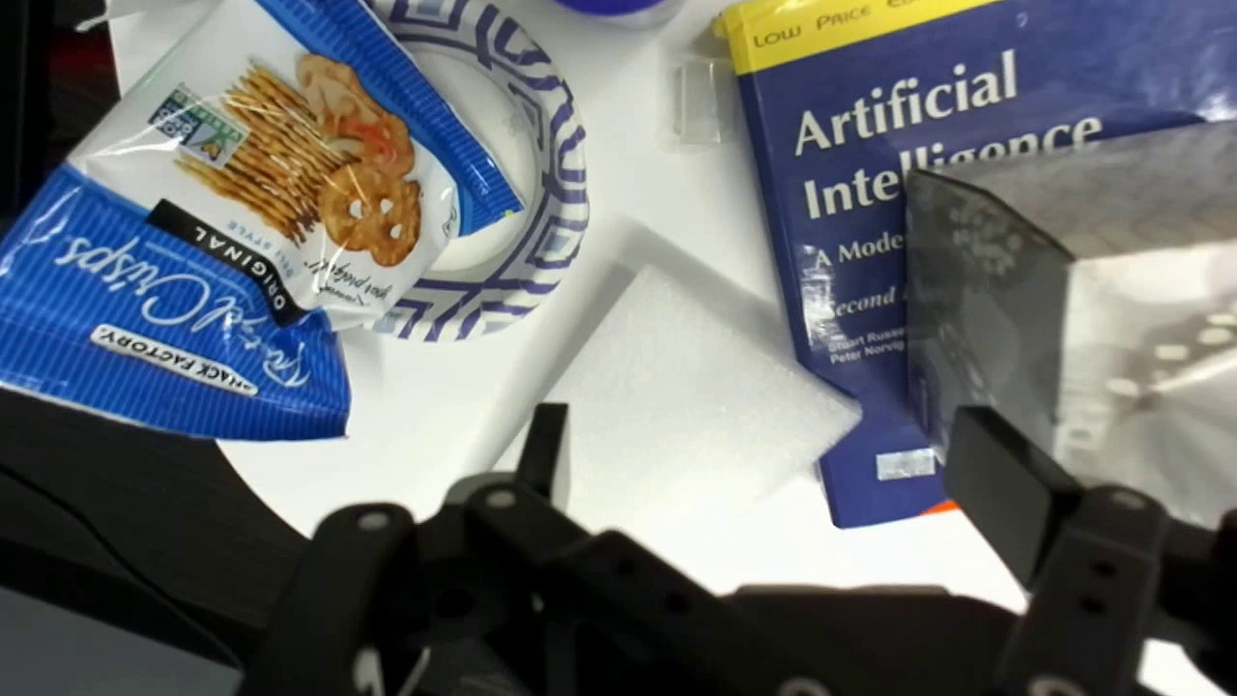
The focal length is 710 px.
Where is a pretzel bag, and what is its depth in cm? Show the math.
Location: (273, 187)
Opposite edges: (108, 415), (401, 48)
Span in pixels = sqrt((401 - 108)^2 + (415 - 48)^2) = 470 px
True span ≈ 17.7 cm
Depth = focal length * true span / span in pixels = 710 * 17.7 / 470 = 26.7 cm
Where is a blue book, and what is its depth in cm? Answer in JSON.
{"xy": [895, 85], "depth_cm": 26.1}
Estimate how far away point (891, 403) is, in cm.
30.9
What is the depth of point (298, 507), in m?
0.403
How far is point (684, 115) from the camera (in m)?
0.305
